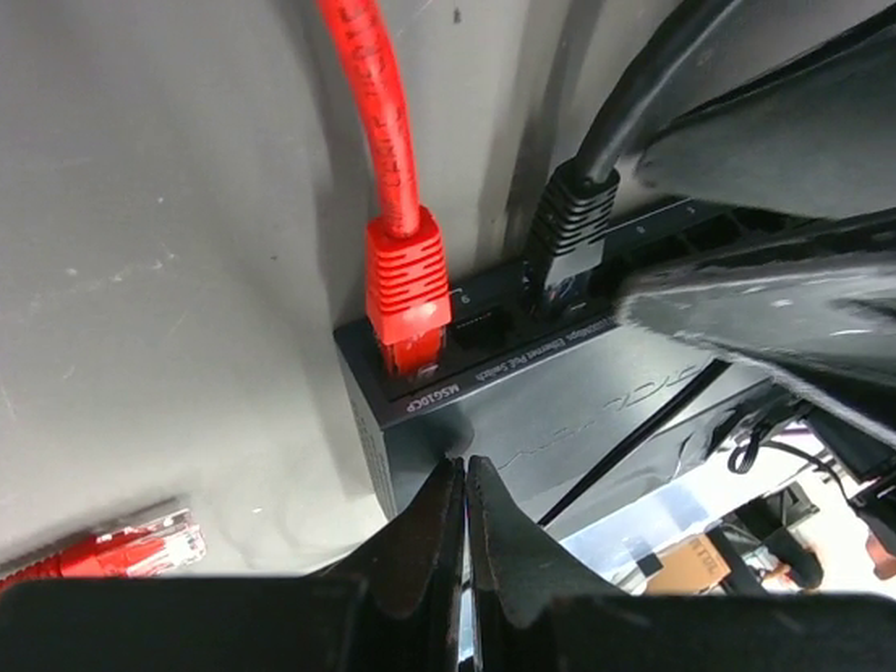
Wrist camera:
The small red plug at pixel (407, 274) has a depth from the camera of 10 cm.
